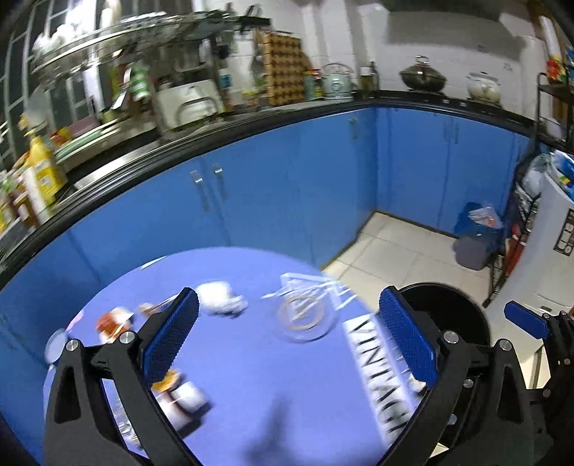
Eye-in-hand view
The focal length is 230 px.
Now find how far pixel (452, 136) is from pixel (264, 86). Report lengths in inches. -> Somewhere around 40.7 inches.
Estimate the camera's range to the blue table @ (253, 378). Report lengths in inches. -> Roughly 8.3 inches from the viewpoint.
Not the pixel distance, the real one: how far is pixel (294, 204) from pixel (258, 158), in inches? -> Just about 9.6 inches.
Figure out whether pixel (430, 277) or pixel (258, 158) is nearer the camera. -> Pixel (258, 158) is closer to the camera.
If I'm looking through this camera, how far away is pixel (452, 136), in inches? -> 34.0 inches from the camera.
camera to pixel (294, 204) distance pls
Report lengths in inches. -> About 32.3 inches from the camera.
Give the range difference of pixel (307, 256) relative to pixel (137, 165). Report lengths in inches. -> It's 23.3 inches farther away.
